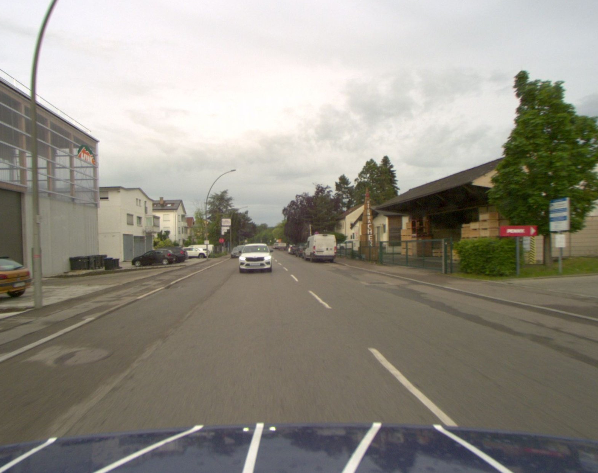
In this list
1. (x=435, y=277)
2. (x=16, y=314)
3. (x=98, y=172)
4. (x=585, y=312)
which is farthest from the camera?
(x=98, y=172)

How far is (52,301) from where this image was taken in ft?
32.8

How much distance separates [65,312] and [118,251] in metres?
37.2

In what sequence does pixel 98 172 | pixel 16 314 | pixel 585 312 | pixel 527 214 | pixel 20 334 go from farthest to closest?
pixel 98 172, pixel 527 214, pixel 585 312, pixel 16 314, pixel 20 334

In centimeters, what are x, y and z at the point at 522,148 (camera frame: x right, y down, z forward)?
(867, -342, 1498)

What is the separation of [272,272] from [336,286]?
24.2ft

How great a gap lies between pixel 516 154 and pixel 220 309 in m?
13.7

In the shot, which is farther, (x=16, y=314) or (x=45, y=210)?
(x=45, y=210)

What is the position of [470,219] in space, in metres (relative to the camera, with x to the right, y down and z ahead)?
(18.54, -1.78, 40.97)

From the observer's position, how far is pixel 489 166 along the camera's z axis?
2763cm

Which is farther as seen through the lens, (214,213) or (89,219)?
(214,213)

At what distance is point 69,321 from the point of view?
7539 millimetres

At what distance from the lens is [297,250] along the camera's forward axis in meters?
46.0

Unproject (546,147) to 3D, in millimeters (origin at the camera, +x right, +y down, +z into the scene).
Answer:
(9813, -3526, 15381)

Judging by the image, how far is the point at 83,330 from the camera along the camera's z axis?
685 cm

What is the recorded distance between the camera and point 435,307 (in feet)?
32.6

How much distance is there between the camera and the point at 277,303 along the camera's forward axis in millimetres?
9996

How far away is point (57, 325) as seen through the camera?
724 cm

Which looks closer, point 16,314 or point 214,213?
point 16,314

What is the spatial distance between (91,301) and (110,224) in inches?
1420

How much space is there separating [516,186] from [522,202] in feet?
6.69

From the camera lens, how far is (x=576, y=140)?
14.7 m

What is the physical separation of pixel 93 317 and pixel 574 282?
1582 centimetres
